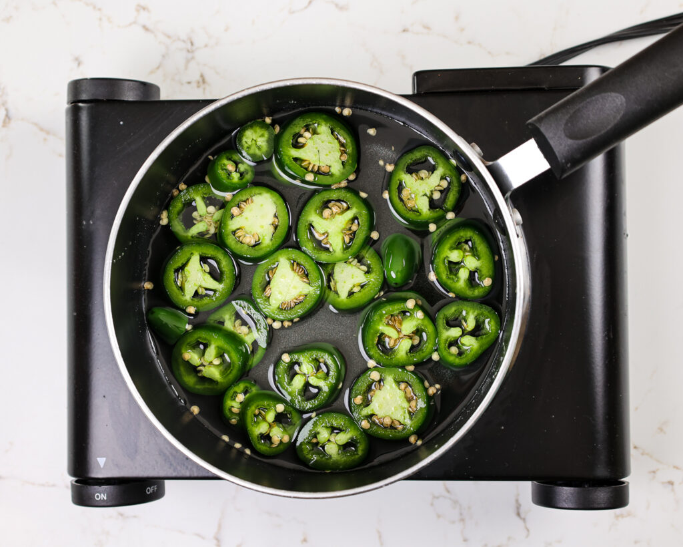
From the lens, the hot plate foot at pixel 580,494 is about 0.407 meters away.
